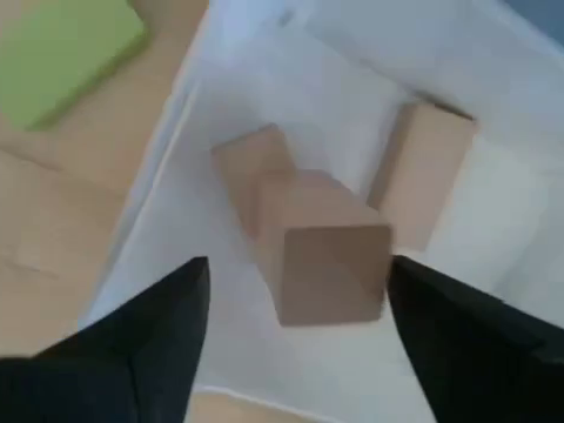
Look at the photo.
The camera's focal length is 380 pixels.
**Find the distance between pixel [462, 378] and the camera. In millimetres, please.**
75 mm

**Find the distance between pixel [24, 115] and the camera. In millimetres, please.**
136 mm

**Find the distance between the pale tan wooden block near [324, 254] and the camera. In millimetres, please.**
98 mm

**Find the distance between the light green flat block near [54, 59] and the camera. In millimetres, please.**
133 mm

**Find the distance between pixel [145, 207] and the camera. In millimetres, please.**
164 mm

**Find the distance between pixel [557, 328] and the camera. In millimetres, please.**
68 mm

